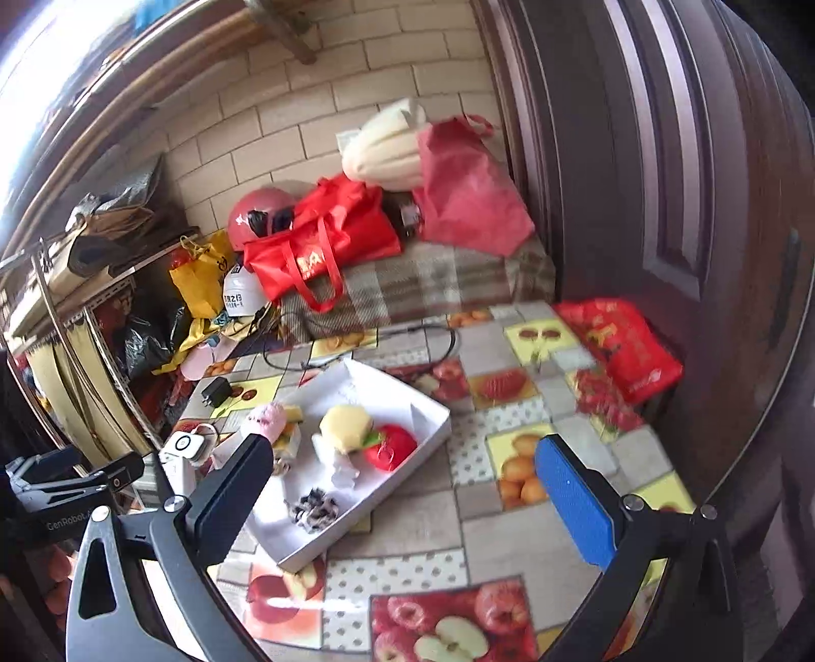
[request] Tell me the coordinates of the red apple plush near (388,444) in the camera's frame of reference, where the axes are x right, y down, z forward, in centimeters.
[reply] (-2.0, 12.5, 37.3)
